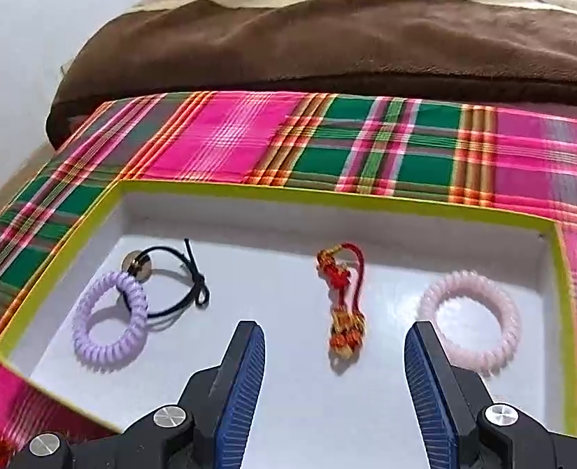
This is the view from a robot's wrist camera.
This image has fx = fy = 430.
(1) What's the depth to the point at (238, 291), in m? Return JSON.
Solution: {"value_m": 0.240}
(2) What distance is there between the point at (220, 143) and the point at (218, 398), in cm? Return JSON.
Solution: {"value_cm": 29.8}
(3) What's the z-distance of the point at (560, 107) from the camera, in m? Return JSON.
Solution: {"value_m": 0.513}
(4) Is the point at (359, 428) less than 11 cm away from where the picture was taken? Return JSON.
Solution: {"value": false}
